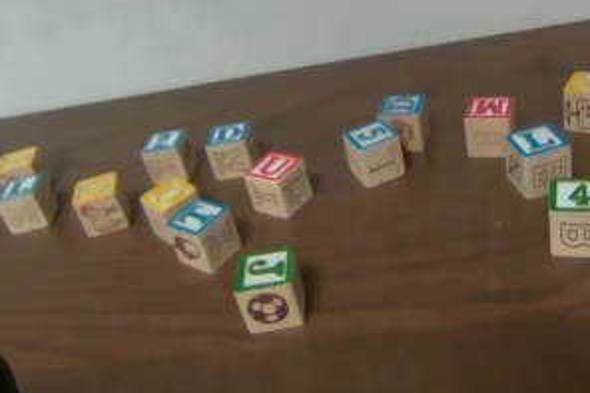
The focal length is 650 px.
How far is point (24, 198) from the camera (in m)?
0.46
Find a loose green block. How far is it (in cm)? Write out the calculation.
Location: (268, 290)
Edge pixels: (262, 251), (274, 330)
Apparent size = sqrt((274 - 262)**2 + (330 - 251)**2) = 80 px
Physical size ~ 4.2 cm
Distance = focal length * physical size / apparent size = 650 * 4.2 / 80 = 34.1 cm
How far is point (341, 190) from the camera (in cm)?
43.9
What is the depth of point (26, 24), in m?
0.63
